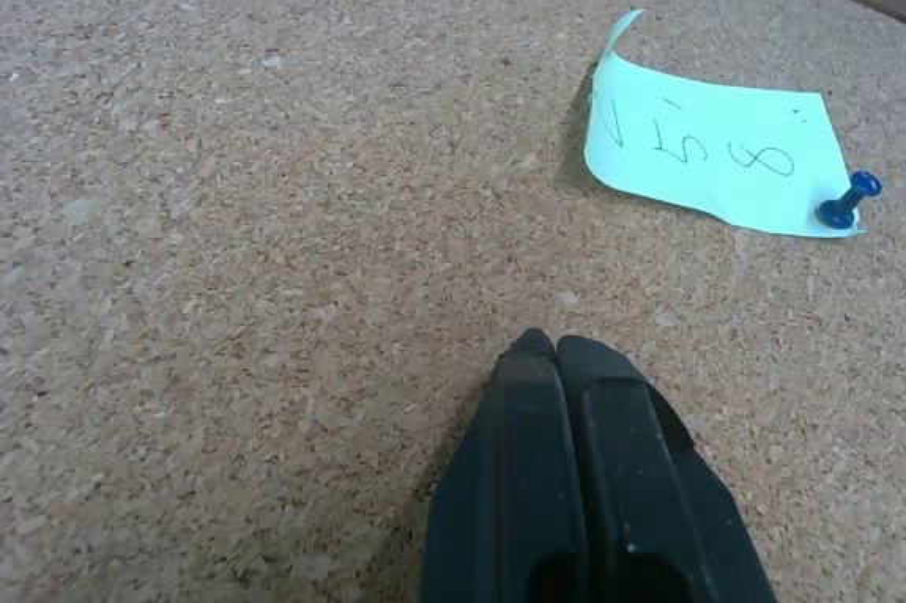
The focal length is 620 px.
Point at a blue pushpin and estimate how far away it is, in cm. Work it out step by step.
Position in the image: (851, 205)
Edge pixels: (827, 224), (875, 176)
Size in the image = sqrt((875 - 827)^2 + (224 - 176)^2) = 68 px
Real size ≈ 1.4 cm
Distance = focal length * real size / size in the image = 620 * 1.4 / 68 = 12.8 cm
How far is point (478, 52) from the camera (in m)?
0.155
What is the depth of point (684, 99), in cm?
16.2
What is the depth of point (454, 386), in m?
0.103
